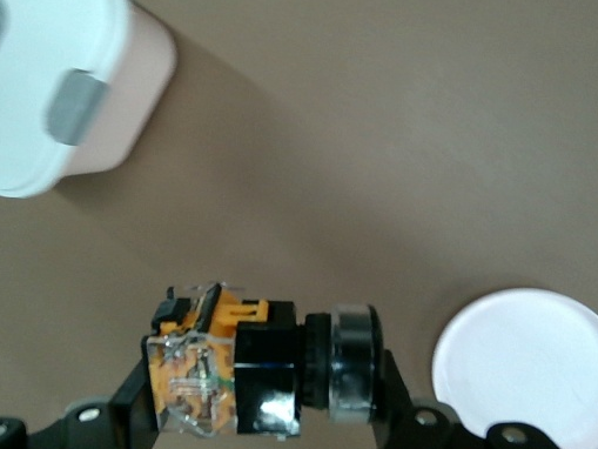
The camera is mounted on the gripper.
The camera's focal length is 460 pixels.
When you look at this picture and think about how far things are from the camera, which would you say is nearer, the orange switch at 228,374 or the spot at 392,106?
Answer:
The orange switch at 228,374.
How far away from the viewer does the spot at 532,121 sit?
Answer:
44.5cm.
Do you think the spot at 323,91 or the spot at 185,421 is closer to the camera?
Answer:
The spot at 185,421.
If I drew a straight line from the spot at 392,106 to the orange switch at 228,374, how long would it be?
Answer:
40.3cm.
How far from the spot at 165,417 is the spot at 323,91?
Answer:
41.5cm.
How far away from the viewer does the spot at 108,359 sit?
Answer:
59.0cm.
